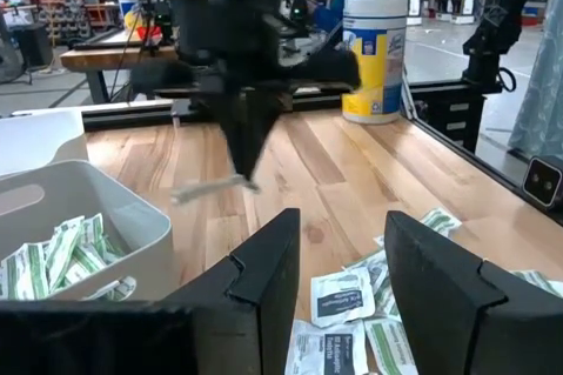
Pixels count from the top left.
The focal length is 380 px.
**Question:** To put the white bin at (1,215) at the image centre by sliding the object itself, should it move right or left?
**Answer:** right

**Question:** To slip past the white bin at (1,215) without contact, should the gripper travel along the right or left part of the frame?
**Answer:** right

